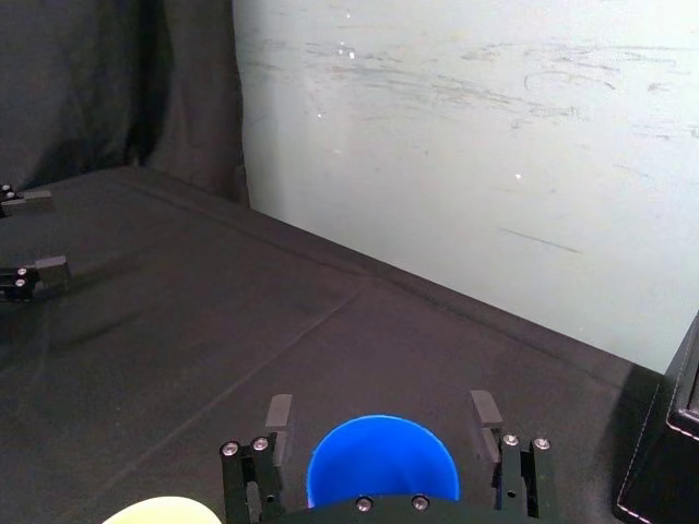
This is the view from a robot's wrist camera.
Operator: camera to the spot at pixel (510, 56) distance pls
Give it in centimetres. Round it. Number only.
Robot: 57
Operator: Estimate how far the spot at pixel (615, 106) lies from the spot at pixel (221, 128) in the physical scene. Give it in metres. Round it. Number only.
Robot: 0.64
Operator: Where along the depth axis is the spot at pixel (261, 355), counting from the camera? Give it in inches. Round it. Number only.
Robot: 15
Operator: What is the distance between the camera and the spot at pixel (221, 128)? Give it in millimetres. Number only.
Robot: 803
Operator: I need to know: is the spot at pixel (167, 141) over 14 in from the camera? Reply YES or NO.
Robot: YES
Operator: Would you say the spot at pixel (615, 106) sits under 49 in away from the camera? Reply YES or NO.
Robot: YES
